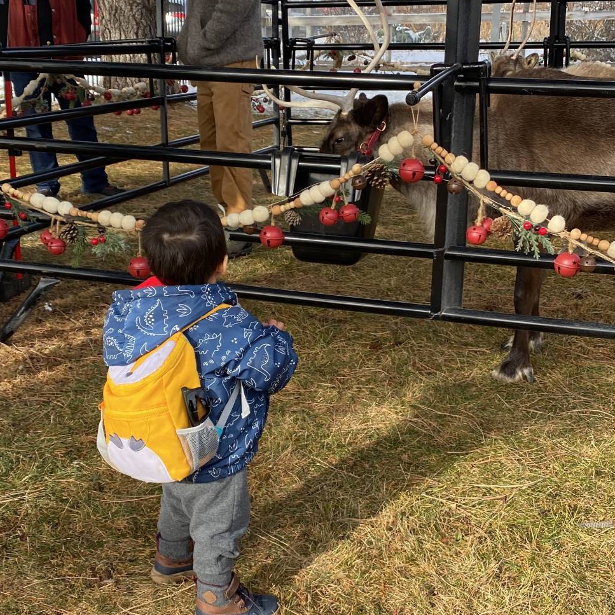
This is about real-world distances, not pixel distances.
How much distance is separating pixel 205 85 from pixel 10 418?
269 centimetres

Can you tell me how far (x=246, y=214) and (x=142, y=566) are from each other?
117 cm

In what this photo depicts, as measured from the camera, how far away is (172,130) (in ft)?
32.1

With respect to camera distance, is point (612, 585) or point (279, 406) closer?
point (612, 585)

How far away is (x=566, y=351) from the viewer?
368 centimetres

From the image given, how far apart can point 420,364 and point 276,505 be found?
4.03 feet

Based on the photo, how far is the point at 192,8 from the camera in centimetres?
482

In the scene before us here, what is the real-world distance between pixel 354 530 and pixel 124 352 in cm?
98

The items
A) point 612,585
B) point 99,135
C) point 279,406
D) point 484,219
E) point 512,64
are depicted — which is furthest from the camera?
point 99,135

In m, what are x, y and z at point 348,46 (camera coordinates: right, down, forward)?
(0.37, -2.36, 7.12)

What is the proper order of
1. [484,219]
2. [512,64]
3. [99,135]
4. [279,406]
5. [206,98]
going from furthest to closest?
1. [99,135]
2. [206,98]
3. [512,64]
4. [279,406]
5. [484,219]

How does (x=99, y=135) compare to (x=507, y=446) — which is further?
(x=99, y=135)

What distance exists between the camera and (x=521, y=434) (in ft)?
9.59

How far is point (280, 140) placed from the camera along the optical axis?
6.52 metres

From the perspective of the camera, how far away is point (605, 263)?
278 cm

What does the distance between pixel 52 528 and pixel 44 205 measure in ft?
3.77

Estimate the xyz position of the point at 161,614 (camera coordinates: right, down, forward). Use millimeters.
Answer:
(-386, 810, 2068)

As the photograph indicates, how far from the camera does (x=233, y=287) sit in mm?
2944

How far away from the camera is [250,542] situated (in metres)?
2.34

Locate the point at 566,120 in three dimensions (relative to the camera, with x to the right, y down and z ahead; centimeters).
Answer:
(117, -85, 357)

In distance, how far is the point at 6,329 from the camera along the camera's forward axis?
3730mm

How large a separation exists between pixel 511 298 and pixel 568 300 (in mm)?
304

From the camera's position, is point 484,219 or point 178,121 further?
point 178,121
